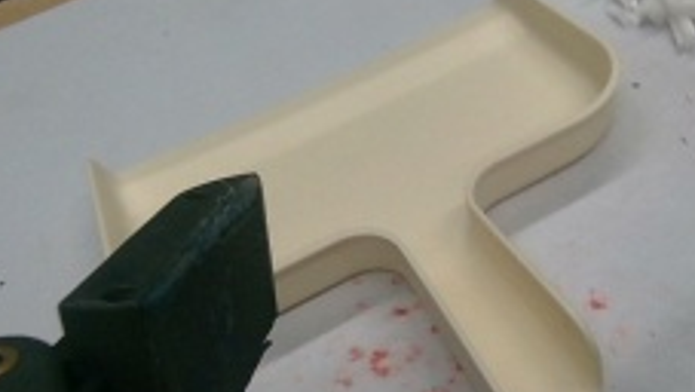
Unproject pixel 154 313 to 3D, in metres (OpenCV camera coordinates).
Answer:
(-0.021, 0.013, 0.077)

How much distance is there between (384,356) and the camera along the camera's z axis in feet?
0.595

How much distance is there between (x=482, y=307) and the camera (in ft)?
0.600

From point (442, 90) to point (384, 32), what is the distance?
5.5 cm

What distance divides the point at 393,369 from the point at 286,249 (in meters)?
0.062

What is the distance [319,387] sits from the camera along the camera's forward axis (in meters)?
0.181

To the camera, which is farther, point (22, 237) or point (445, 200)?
point (22, 237)

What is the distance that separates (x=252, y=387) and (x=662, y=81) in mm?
173

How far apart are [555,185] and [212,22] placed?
0.675ft

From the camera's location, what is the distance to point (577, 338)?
0.166 metres

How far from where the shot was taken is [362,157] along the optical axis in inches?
9.62

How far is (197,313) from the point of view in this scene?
8.6 cm

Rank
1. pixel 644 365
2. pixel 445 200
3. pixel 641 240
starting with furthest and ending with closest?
1. pixel 445 200
2. pixel 641 240
3. pixel 644 365

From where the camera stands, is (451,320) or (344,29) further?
(344,29)

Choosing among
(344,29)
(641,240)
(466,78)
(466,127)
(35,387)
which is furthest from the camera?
(344,29)

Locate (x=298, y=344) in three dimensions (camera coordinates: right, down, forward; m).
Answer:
(-0.014, 0.043, 0.194)

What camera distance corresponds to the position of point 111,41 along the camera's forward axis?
0.359 metres

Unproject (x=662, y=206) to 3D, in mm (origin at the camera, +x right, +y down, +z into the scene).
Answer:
(95, 3, 189)

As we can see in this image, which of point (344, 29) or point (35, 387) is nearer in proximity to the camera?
point (35, 387)

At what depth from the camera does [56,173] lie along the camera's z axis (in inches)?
11.46

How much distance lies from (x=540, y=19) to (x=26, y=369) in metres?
0.223

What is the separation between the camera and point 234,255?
0.097m

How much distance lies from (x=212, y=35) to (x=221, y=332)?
0.268 m
